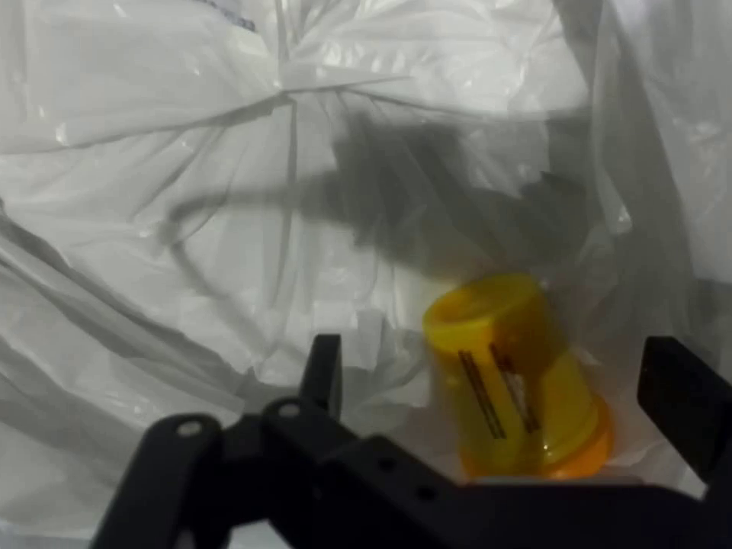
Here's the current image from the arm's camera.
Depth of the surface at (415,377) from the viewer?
198 millimeters

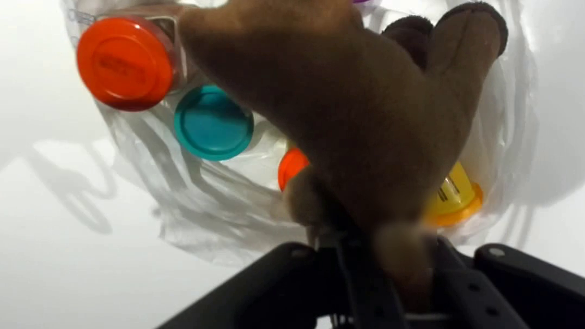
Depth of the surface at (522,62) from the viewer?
250 millimeters

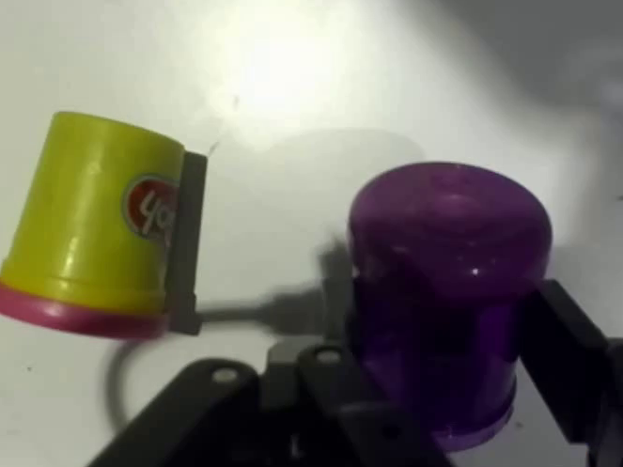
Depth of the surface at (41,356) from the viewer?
229 millimeters

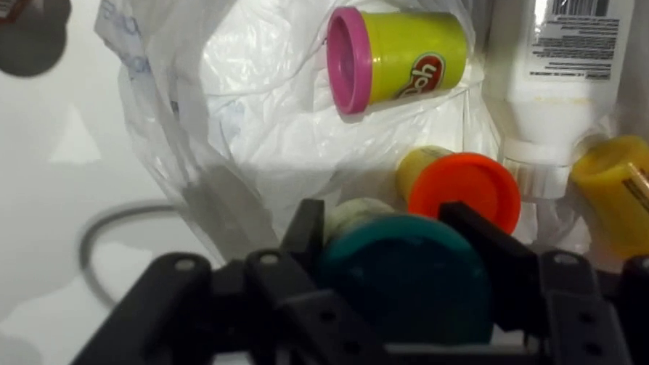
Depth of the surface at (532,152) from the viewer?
272 millimeters

